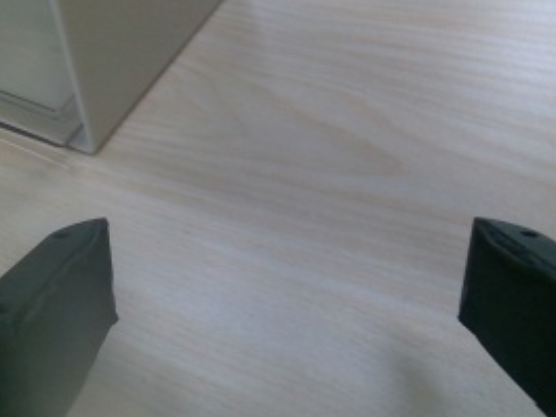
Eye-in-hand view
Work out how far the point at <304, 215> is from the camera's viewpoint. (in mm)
152 millimetres.
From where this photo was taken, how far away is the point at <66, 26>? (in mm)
136 millimetres.
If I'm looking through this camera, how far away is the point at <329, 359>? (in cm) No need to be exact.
13 centimetres.
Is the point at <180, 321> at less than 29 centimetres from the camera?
Yes.
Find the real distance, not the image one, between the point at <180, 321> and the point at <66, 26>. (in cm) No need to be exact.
10 centimetres.
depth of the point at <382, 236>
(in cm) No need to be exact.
15 centimetres.
